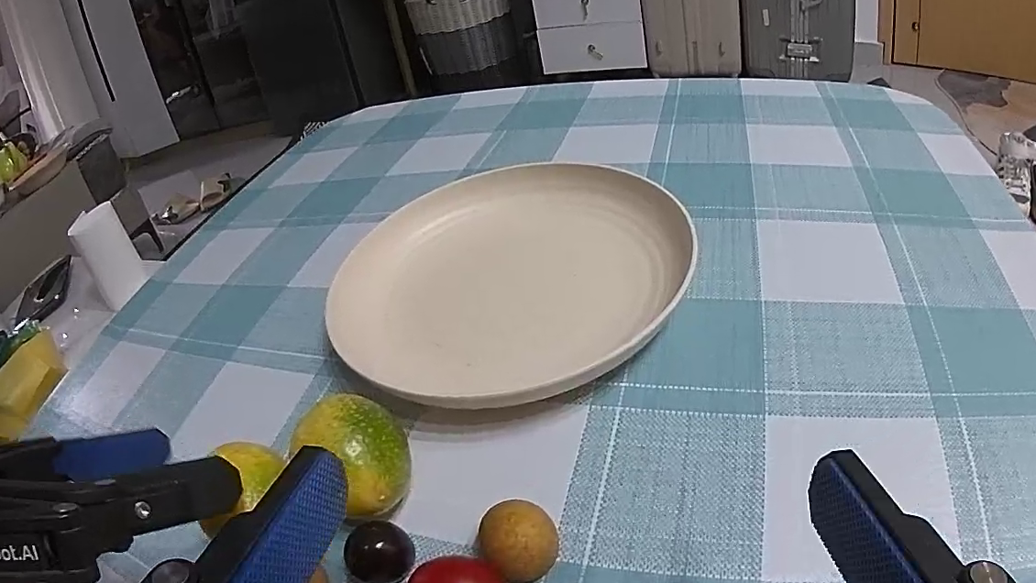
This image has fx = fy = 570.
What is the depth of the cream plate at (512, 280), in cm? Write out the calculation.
Physical size ≈ 19.1 cm
Opposite edges: (326, 336), (698, 238)
Size in pixels = sqrt((698 - 326)^2 + (336 - 238)^2) = 385 px
Distance from the camera = focal length * physical size / size in pixels = 570 * 19.1 / 385 = 28.3 cm
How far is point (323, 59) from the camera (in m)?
1.743
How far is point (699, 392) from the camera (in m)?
0.239
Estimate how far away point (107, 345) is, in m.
0.332
